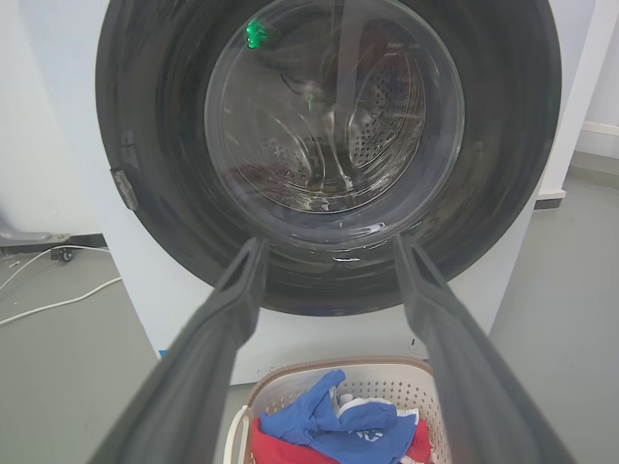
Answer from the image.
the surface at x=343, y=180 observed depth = 0.449 meters
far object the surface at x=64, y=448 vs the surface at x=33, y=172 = The surface at x=33, y=172
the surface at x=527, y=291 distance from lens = 0.790 meters
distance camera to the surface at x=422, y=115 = 0.384 meters
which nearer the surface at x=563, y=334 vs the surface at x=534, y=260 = The surface at x=563, y=334
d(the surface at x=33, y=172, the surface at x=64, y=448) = 0.780 meters
